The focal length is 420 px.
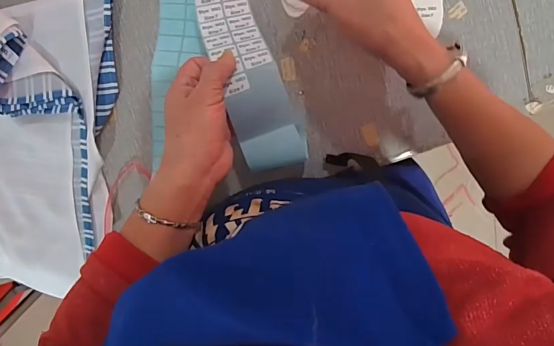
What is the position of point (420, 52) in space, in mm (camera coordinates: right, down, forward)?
(106, -89, 284)

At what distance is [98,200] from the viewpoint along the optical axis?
451 millimetres

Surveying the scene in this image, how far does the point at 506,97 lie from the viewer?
422mm

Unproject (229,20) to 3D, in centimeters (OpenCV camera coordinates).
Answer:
(-4.8, -14.7, 38.1)

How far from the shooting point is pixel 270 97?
1.222 feet

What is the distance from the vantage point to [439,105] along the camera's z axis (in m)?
0.307

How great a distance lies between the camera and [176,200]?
1.029ft

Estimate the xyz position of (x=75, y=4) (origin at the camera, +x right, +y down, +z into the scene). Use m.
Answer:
(-0.209, -0.168, 0.362)

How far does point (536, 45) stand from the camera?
15.66 inches

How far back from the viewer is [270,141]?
0.387 meters

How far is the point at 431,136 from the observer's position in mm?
439

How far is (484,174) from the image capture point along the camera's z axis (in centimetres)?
32.3
